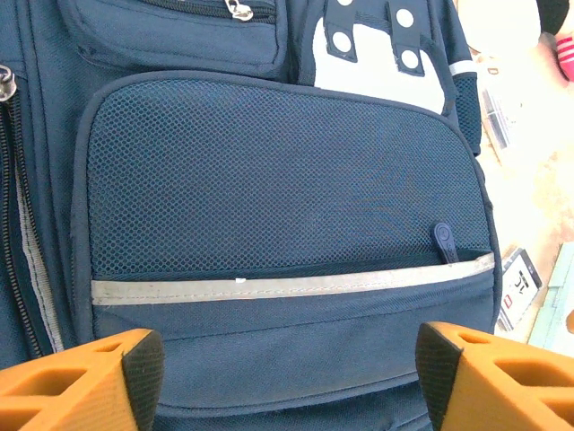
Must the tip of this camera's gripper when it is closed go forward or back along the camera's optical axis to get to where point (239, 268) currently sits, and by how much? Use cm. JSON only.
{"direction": "forward", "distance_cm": 6.8}

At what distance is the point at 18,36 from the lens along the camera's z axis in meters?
0.162

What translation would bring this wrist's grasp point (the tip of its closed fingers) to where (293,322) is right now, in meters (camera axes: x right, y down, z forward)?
(0.003, 0.017, 0.074)

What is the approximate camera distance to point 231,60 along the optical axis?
0.198 metres

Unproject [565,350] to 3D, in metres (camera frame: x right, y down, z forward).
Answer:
(0.326, 0.156, 0.403)

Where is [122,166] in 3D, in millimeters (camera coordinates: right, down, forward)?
(-69, -21, 149)

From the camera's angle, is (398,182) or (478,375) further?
(398,182)

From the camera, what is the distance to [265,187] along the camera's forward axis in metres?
0.173

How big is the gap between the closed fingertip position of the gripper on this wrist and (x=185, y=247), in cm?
7.8

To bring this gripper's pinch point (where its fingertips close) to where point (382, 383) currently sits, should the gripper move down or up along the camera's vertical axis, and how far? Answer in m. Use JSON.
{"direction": "down", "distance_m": 0.054}

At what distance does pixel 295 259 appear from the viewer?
0.173 metres

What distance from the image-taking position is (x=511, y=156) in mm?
433

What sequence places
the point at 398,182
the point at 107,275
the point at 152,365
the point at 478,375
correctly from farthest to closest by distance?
1. the point at 398,182
2. the point at 107,275
3. the point at 152,365
4. the point at 478,375

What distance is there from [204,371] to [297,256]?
0.067 metres

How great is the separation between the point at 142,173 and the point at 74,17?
0.084 meters

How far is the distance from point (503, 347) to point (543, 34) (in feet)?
2.180

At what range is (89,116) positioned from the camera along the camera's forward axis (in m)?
0.149

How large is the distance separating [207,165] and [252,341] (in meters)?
0.084

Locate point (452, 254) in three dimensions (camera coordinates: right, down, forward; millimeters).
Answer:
(101, 23, 210)

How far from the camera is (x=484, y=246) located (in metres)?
0.231

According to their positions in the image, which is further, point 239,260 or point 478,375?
point 239,260

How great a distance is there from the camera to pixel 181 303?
151 mm

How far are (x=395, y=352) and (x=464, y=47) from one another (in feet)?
0.896

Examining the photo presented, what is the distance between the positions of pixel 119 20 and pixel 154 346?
0.533 ft

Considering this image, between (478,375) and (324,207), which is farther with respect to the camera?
(324,207)

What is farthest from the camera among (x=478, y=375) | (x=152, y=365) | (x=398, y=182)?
(x=398, y=182)

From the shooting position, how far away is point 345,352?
17.7cm
